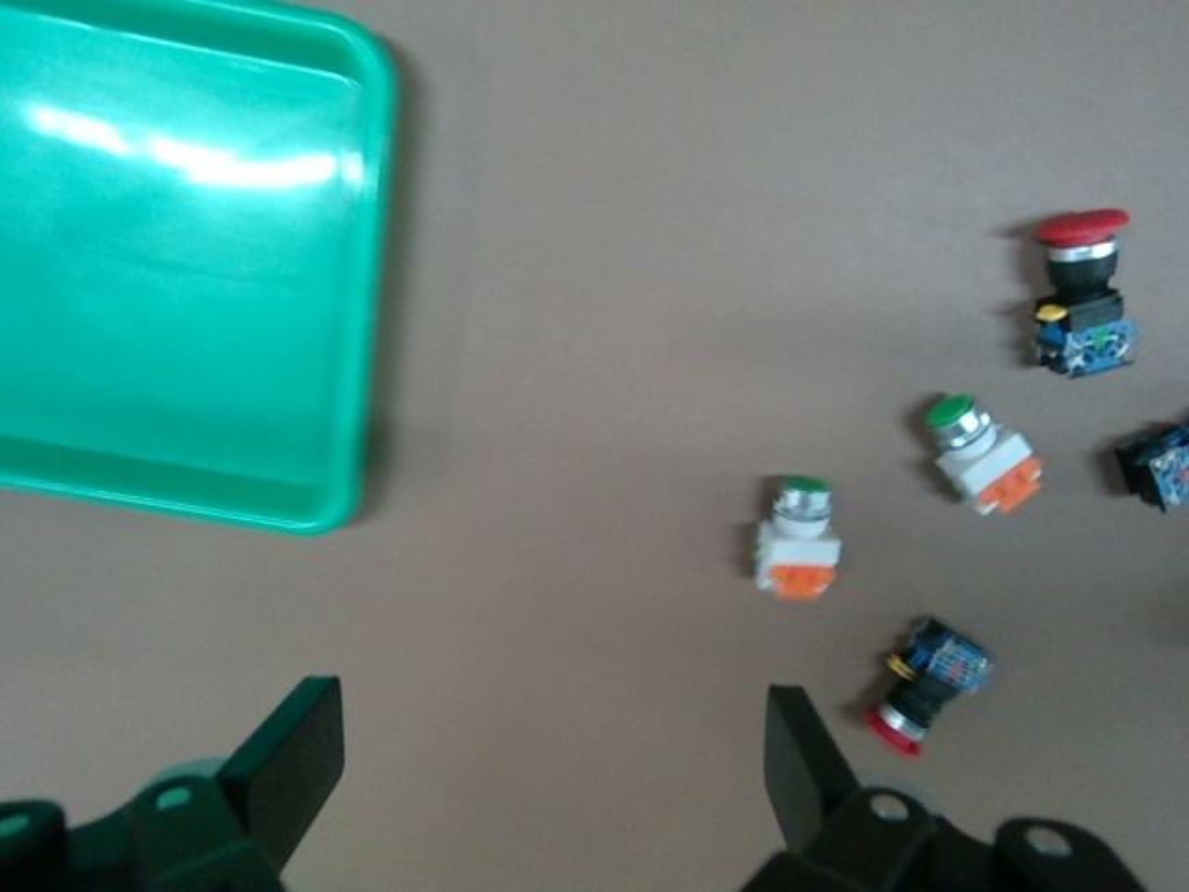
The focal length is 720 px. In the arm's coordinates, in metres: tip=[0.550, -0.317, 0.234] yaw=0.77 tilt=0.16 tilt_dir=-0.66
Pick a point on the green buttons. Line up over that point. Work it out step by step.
Green buttons: pixel (797, 537)
Spot straight below the gripper: (571, 460)
Gap right in the picture ≈ 0.121 m
Gap up in the picture ≈ -0.039 m
Picture right, in the arm's axes = (cos(yaw), sin(yaw)) = (cos(0.77), sin(0.77)) = (0.718, 0.696)
Picture up, in the arm's axes = (-sin(yaw), cos(yaw)) = (-0.696, 0.718)
Move = gap right · picture right + gap up · picture up = 0.121 · (0.718, 0.696) + (-0.039) · (-0.696, 0.718) = (0.114, 0.056) m
Target = tip + move = (0.550, -0.317) + (0.114, 0.056) = (0.664, -0.261) m
Distance to move = √(0.114² + 0.056²) = 0.127 m
Lined up before moving (within 0.02 m)? 0.127 ≥ 0.02, so no
